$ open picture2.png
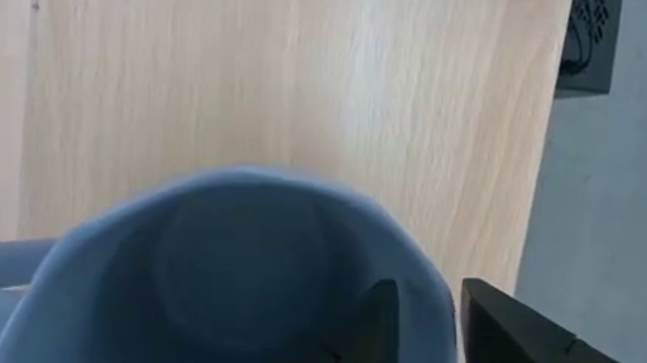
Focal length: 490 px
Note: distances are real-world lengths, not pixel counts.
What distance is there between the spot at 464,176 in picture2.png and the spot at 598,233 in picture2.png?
1380 millimeters

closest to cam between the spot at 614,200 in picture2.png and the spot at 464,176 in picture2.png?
The spot at 464,176 in picture2.png

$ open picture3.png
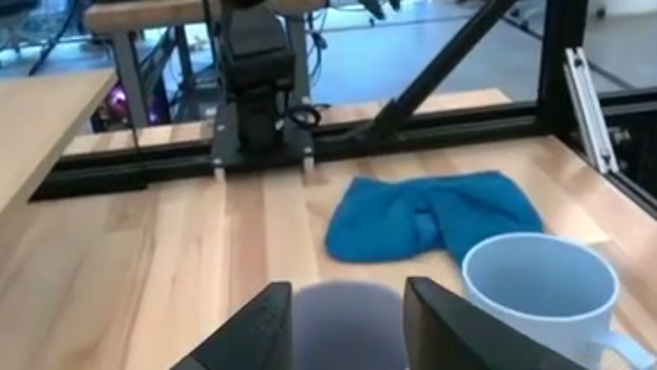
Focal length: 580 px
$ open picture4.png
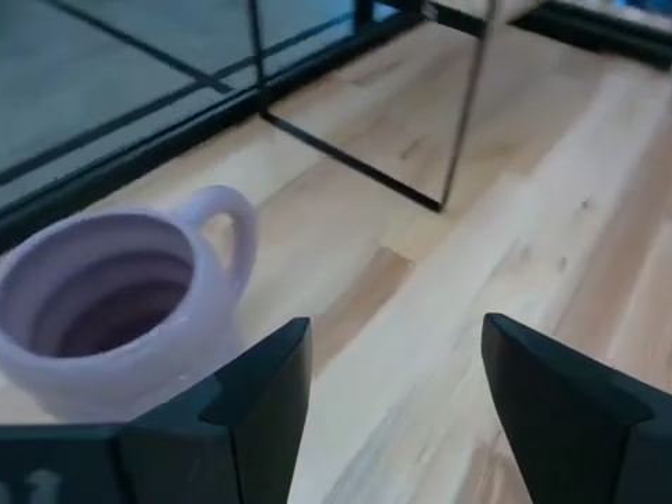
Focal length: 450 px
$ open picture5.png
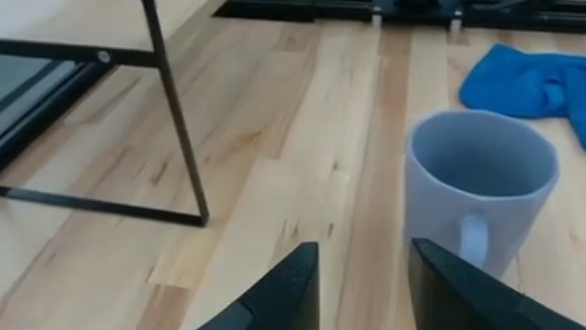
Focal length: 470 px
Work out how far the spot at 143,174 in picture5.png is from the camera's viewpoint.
424 millimeters

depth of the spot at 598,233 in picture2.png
1349 millimeters

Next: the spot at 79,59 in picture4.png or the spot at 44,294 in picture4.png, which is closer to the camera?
The spot at 44,294 in picture4.png

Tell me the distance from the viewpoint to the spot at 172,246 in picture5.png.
356 millimeters

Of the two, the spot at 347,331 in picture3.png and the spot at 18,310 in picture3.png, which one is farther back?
The spot at 18,310 in picture3.png

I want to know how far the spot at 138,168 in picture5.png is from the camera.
432 millimeters

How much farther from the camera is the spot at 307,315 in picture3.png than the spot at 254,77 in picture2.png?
150 millimeters

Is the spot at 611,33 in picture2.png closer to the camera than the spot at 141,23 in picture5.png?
No

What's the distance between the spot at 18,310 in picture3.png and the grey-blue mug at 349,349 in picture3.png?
318 millimeters

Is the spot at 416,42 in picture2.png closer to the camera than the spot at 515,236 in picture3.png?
Yes

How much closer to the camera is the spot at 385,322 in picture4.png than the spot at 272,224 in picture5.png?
78 millimeters

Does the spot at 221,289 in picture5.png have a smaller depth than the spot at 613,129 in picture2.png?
Yes

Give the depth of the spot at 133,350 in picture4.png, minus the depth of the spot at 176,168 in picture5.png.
-276 millimeters

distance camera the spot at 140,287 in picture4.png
222 millimeters

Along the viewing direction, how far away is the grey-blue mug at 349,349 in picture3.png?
347 millimeters

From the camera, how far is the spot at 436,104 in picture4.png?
470 millimeters

